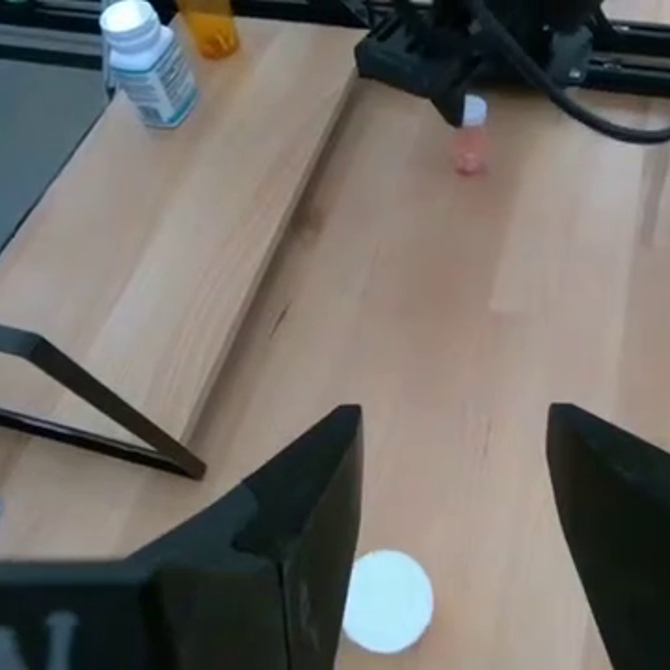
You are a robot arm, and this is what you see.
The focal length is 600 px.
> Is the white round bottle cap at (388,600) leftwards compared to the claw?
yes
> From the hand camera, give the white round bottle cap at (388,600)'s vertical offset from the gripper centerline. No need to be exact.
That's 6 inches down, gripper frame.
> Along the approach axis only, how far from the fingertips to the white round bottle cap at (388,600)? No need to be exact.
Roughly 5 inches.
